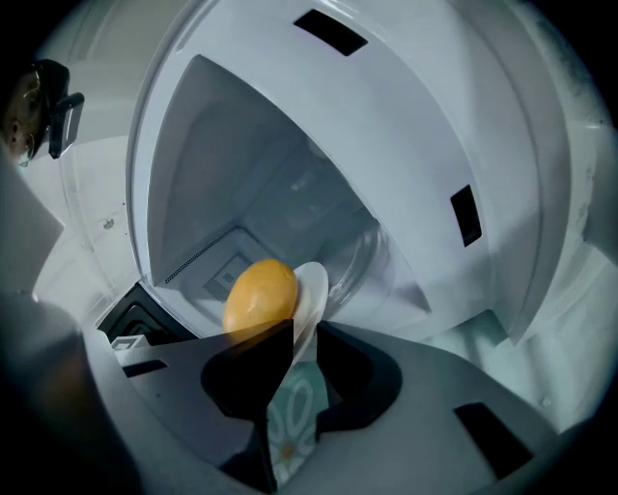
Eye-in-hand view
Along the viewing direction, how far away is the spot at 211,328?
Around 0.221 m.
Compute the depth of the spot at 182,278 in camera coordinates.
Around 0.226 m.
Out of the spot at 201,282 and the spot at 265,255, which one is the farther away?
The spot at 265,255.
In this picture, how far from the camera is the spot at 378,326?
Around 0.103 m.
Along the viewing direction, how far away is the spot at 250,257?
Around 0.399 m.
